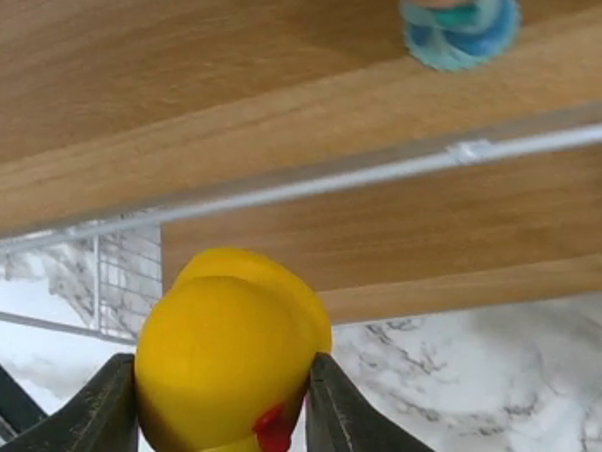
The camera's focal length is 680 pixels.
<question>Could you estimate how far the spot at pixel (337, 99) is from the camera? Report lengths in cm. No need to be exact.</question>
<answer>About 18cm.</answer>
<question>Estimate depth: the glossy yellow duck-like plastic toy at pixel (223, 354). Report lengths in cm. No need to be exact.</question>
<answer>Around 13cm.</answer>
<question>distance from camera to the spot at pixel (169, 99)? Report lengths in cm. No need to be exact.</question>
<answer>Roughly 20cm from the viewpoint.</answer>
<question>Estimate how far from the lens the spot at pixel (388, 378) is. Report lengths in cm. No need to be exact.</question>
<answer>Approximately 40cm.</answer>
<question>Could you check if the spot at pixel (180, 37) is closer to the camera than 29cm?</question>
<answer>Yes</answer>
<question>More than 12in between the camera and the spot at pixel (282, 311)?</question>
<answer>No</answer>
